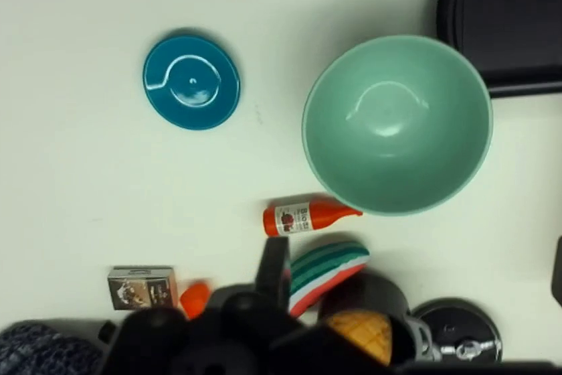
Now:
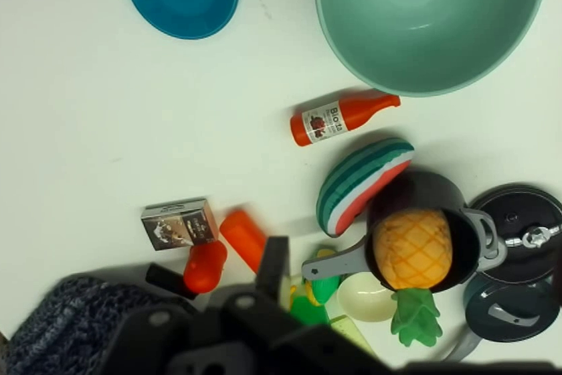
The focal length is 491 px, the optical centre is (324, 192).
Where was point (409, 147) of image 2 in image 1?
[365, 252]
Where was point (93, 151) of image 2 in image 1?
[77, 209]
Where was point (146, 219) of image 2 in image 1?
[112, 279]
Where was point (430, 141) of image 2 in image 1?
[384, 249]
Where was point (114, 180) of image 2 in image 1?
[90, 238]
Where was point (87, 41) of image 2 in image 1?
[96, 115]
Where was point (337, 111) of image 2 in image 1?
[306, 211]
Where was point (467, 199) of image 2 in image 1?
[410, 306]
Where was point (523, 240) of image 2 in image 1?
[457, 350]
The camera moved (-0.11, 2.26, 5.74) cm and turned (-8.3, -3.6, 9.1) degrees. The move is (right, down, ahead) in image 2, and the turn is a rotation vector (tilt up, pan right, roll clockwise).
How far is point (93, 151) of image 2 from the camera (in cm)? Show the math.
Match in image 1: (77, 209)
Lens distortion: small
With the camera's turn undone = (77, 209) rotated by (8.3, 3.6, -9.1) degrees = (114, 174)
Parallax in y = 174 − 151 = 23 px
Pixels from centre = 174 − 192 = -18 px
Depth = (focal length × move down − pixels from centre × move ahead) ÷ parallax = (491 × 2.26 − (-18) × 5.74) ÷ 23 = (1109.66 − (-103.32)) ÷ 23 = 1212.98 ÷ 23 = 52.7 cm
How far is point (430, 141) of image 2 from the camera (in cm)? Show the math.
Match in image 1: (384, 249)
Lens distortion: small
With the camera's turn undone = (384, 249) rotated by (8.3, 3.6, -9.1) degrees = (418, 165)
Parallax in y = 165 − 141 = 24 px
Pixels from centre = 165 − 192 = -27 px
Depth = (focal length × move down − pixels from centre × move ahead) ÷ parallax = (491 × 2.26 − (-27) × 5.74) ÷ 24 = (1109.66 − (-154.98)) ÷ 24 = 1264.64 ÷ 24 = 52.7 cm
